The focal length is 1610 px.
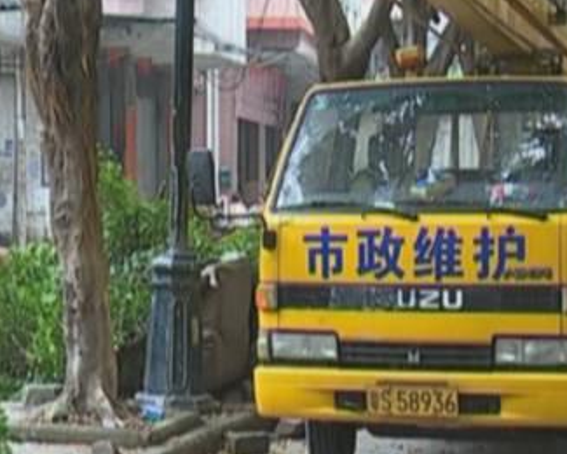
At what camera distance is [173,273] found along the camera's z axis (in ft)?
36.8

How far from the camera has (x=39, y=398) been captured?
37.5ft

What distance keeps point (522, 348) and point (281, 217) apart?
5.03 feet

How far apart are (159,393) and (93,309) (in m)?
0.89

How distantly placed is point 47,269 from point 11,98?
1425cm

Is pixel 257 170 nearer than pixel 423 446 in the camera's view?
No

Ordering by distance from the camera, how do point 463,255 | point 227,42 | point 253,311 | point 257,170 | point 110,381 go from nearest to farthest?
point 463,255, point 110,381, point 253,311, point 227,42, point 257,170

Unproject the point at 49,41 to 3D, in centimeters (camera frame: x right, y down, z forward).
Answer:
(-152, -121, 1043)

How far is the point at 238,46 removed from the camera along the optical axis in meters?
32.2

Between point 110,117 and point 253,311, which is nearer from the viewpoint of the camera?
point 253,311

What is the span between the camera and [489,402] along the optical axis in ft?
28.7

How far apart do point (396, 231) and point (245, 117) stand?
30.4 m

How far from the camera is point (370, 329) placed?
892 cm

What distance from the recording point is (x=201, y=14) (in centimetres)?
2952

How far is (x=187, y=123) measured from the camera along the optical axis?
11497mm

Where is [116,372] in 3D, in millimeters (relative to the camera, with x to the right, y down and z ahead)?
(-1168, 1016, 11223)

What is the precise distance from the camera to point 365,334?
29.3 ft

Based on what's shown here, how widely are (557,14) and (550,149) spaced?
221cm

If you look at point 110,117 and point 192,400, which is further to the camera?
point 110,117

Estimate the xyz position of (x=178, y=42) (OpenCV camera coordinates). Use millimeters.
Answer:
(-753, -1323, 11592)

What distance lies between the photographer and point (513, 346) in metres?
8.74

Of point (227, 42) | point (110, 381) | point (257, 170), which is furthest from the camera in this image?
point (257, 170)

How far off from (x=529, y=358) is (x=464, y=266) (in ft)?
1.98
